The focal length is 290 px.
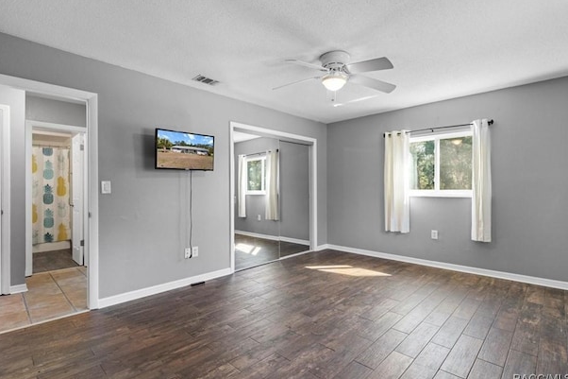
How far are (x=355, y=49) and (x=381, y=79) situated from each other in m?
0.95

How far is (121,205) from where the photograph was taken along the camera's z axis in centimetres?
314

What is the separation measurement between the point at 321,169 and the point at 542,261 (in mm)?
3531

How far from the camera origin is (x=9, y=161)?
3.40 m

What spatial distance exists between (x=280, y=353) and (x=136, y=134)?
268 centimetres

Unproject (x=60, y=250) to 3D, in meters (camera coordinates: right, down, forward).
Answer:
(-4.41, 1.21, 5.71)

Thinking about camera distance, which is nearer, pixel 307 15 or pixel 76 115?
pixel 307 15

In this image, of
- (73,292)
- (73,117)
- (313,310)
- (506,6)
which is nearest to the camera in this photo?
(506,6)

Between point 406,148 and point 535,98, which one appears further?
point 406,148

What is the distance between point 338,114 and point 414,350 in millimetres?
3950

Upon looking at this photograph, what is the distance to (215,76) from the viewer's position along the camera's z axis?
11.2ft

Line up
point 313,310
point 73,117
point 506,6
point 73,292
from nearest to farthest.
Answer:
point 506,6 < point 313,310 < point 73,292 < point 73,117

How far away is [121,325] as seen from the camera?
8.55ft

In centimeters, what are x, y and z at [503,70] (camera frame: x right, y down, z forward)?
(247, -134, 330)

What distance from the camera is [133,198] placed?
3.23 meters

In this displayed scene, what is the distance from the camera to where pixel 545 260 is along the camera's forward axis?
3651 mm

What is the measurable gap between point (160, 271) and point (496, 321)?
3497 mm

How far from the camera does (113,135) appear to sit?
3088 millimetres

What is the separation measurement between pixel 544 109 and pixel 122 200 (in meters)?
5.16

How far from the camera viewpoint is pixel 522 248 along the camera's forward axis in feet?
12.5

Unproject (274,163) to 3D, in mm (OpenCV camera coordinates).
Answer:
(-189, -502, 5525)

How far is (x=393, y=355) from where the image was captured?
2.14 m

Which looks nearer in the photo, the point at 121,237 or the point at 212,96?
the point at 121,237
